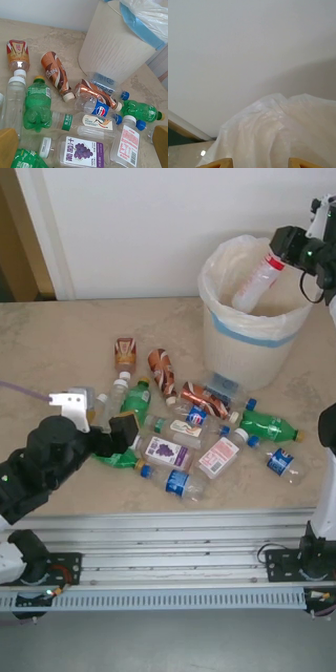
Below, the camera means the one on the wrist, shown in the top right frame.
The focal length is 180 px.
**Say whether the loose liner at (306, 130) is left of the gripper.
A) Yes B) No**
B) No

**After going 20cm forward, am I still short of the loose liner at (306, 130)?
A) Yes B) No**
B) No

